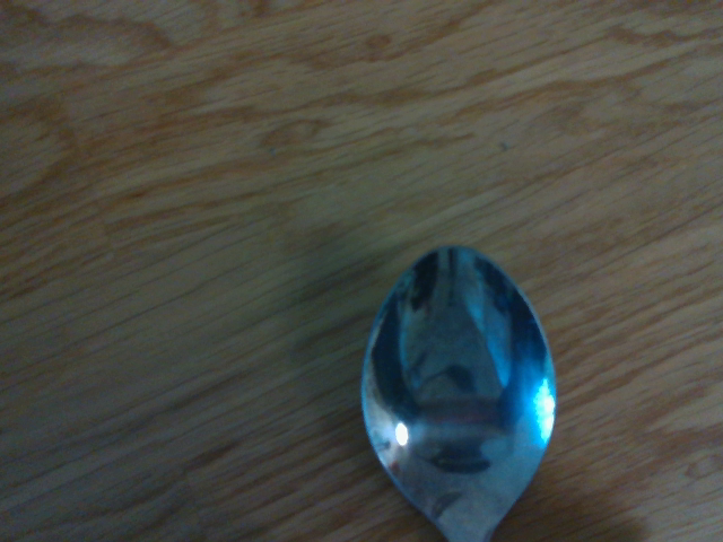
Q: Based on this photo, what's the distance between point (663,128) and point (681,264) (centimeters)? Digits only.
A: 3.6
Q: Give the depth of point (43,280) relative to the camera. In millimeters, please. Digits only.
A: 171
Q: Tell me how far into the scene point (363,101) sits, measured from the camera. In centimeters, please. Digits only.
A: 18.0
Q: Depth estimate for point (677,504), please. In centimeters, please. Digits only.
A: 15.9
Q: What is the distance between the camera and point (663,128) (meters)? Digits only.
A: 0.178
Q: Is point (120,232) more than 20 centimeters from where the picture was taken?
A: No
